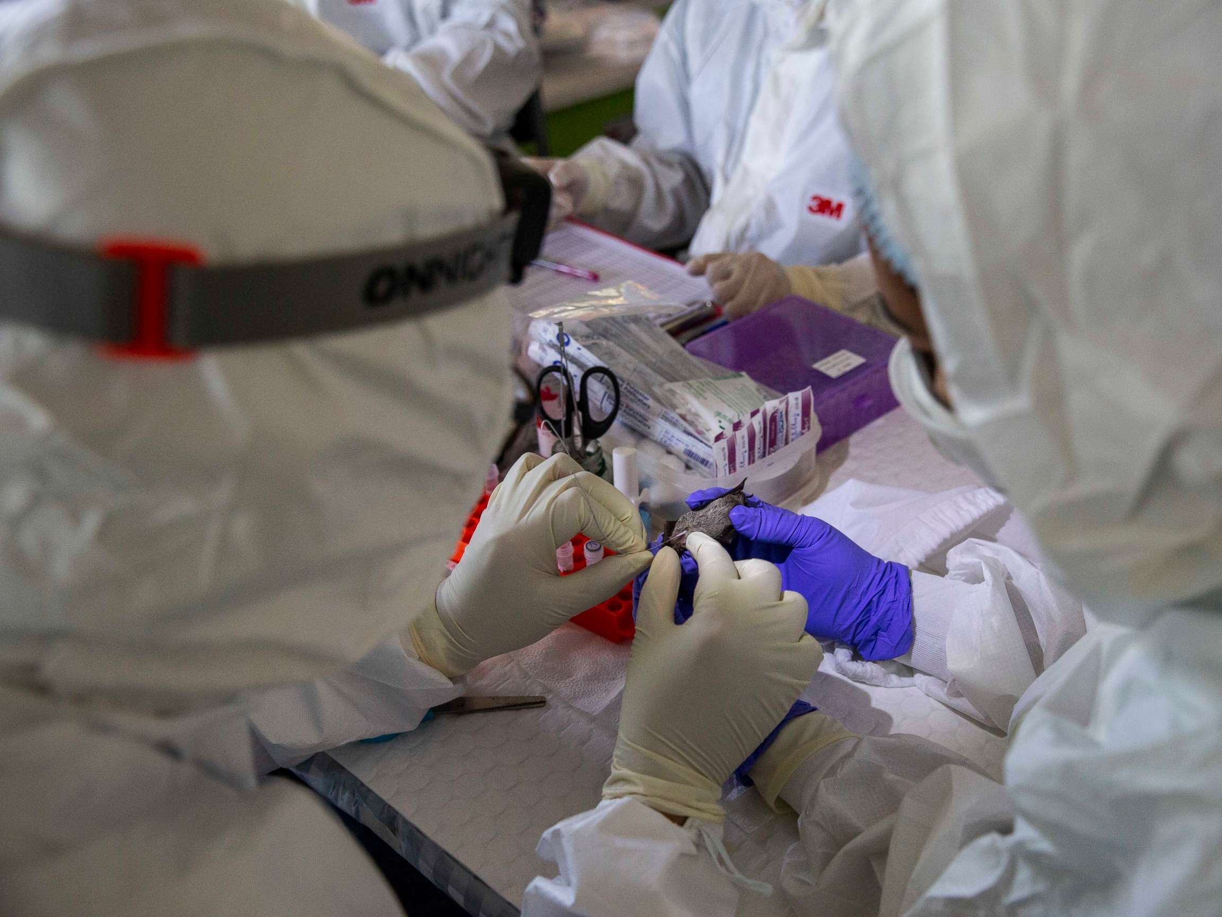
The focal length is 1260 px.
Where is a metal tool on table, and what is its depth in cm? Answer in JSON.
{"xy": [470, 708], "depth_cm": 79.6}
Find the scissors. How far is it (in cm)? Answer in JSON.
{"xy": [577, 406], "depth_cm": 91.0}
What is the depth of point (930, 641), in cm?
81.3
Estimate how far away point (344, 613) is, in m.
0.534
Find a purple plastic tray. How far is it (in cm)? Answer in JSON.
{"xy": [797, 354], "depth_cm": 107.0}
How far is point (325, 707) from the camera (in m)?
0.745
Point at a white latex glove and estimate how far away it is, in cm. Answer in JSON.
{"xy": [707, 678], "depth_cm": 72.4}
